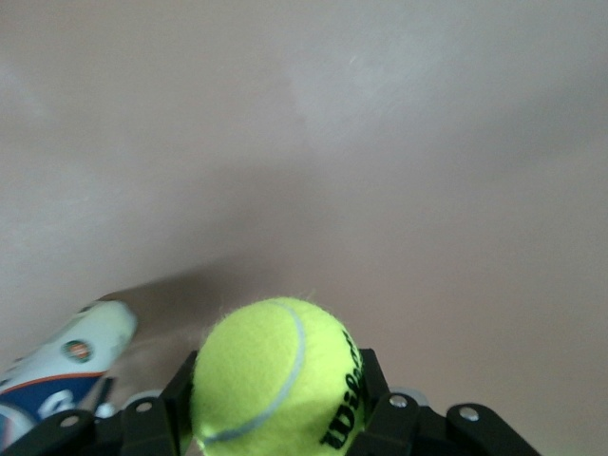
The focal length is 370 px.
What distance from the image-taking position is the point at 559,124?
453 mm

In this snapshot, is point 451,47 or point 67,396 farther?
point 451,47

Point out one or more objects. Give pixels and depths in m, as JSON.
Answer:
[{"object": "tennis ball", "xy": [276, 380], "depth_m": 0.119}]

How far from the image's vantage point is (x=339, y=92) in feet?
1.426

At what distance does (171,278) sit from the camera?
482mm

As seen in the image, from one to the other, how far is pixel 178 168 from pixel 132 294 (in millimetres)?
181

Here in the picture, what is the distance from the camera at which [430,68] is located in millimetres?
432

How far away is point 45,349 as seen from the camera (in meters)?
0.364

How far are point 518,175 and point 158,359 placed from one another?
54.1 centimetres

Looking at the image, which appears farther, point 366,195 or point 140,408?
point 366,195

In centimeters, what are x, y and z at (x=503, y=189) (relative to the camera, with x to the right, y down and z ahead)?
(25.3, -5.2, 47.0)

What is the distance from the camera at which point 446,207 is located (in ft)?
1.553

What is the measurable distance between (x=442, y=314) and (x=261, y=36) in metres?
0.425

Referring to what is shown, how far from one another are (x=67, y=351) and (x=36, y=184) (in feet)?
0.705

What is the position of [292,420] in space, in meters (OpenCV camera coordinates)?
(-0.004, 0.061, 0.116)

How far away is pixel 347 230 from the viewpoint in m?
0.475

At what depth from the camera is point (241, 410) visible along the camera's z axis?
0.117m

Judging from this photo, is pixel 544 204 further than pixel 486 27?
Yes
